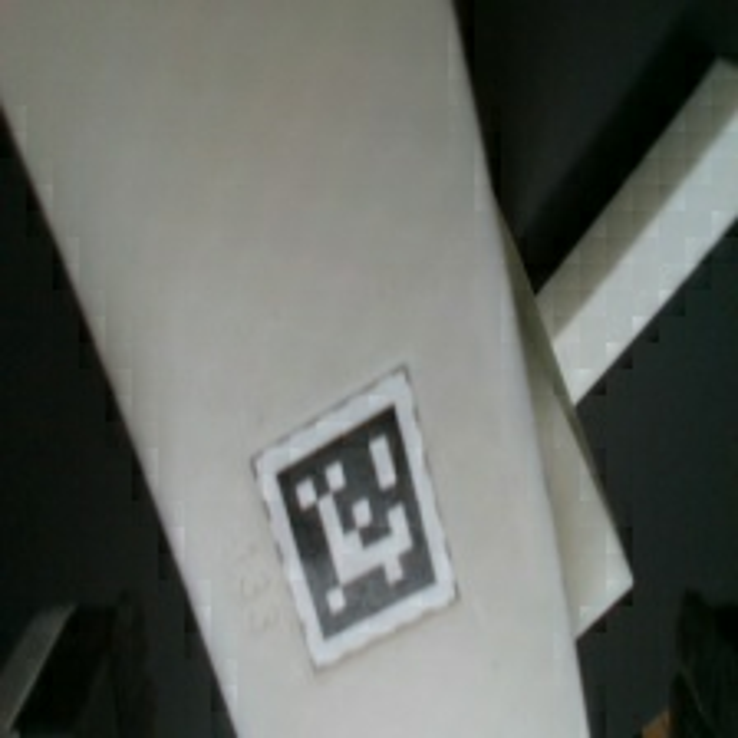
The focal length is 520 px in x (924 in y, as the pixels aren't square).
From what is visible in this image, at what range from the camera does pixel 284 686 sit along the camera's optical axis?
0.295ft

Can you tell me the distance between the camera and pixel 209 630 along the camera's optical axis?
88 millimetres

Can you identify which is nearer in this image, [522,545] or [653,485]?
[522,545]

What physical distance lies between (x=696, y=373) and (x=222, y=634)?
0.808 feet

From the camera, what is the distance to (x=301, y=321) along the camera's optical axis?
2.97 inches

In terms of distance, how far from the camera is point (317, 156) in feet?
0.230

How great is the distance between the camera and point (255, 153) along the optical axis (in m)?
0.070

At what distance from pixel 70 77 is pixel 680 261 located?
215 millimetres

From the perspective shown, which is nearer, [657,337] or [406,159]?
[406,159]

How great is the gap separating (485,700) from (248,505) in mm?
44

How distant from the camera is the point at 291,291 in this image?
2.93 inches

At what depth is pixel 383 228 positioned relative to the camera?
0.072 meters

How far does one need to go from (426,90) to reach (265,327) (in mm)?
30

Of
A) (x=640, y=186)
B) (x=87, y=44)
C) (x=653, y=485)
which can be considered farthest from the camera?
(x=653, y=485)

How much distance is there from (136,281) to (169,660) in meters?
0.266

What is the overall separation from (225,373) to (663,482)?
0.843ft

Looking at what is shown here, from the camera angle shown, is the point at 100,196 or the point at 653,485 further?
the point at 653,485

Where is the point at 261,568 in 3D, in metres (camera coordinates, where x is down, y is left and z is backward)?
(0.019, 0.018, -0.085)

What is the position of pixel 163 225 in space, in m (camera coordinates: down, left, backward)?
(-0.011, 0.030, -0.073)

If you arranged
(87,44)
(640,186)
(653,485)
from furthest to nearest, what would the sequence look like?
(653,485)
(640,186)
(87,44)

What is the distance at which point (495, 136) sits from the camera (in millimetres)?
228

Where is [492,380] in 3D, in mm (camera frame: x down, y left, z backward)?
(1, -17, -76)

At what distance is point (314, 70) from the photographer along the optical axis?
6.8 cm
